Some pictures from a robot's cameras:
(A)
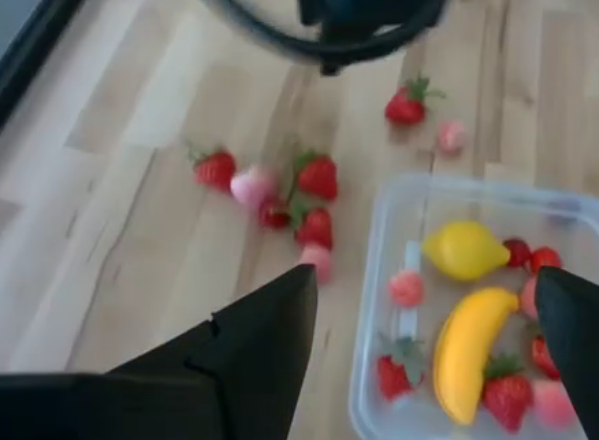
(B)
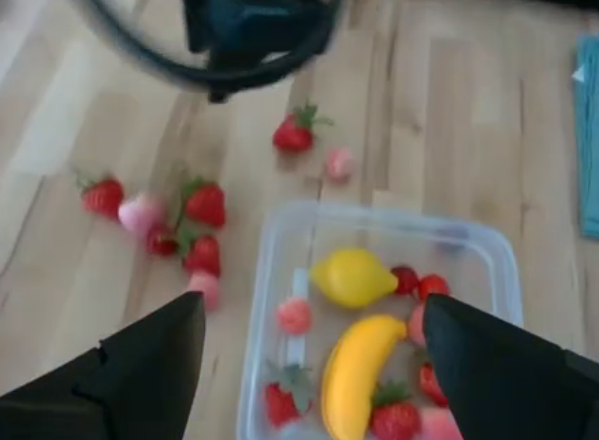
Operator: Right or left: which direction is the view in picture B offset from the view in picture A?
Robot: Right
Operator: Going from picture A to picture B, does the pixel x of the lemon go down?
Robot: Yes
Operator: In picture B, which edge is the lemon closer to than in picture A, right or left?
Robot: Left
